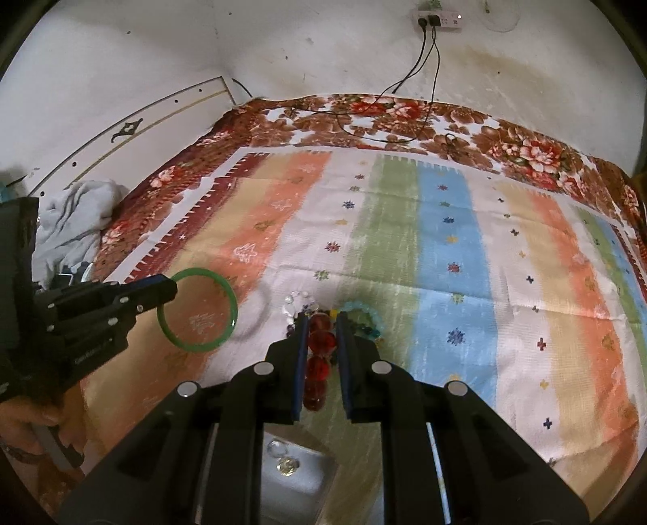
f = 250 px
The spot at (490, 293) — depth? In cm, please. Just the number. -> 30.0
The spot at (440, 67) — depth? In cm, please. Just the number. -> 64.9
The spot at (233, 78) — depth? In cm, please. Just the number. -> 94.4
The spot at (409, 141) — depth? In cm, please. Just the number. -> 66.3
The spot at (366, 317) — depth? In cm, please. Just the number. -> 30.0
